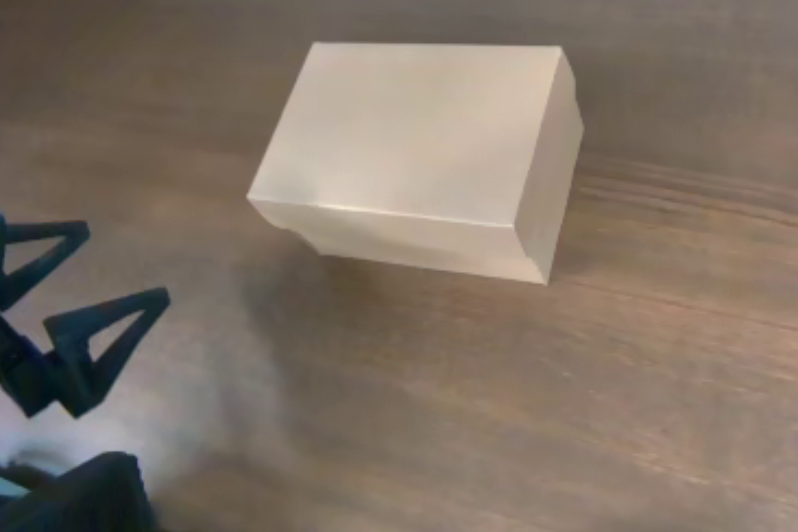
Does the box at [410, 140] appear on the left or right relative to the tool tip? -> Easy: left.
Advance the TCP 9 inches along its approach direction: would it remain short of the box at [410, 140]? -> Yes.
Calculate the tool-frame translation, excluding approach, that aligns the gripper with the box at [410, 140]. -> Move 2.0 inches left and 2.7 inches down.
